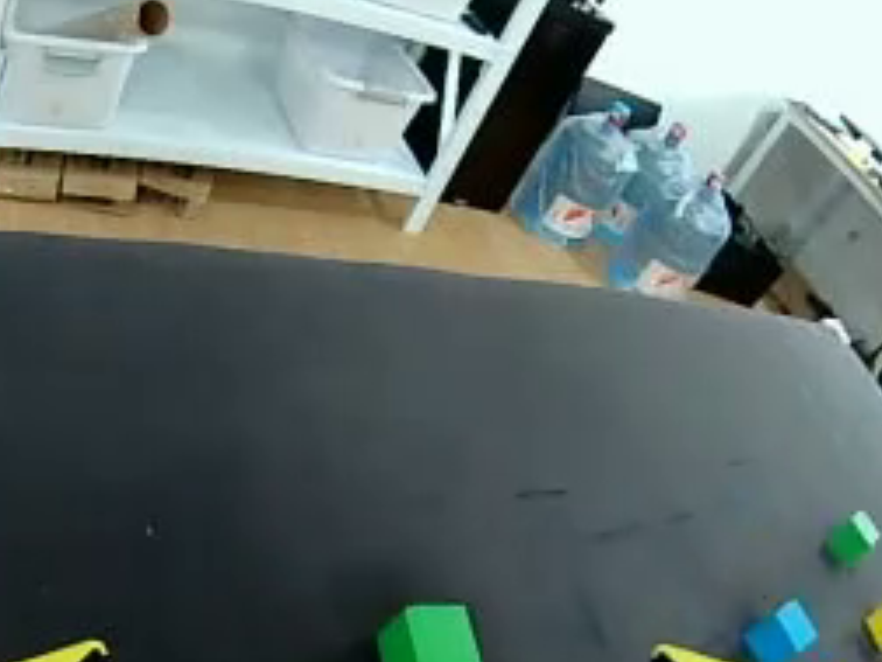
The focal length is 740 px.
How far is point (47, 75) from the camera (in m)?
1.273
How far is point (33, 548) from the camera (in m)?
0.272
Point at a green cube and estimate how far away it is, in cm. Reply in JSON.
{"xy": [432, 653], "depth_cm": 28.4}
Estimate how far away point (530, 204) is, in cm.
214.1
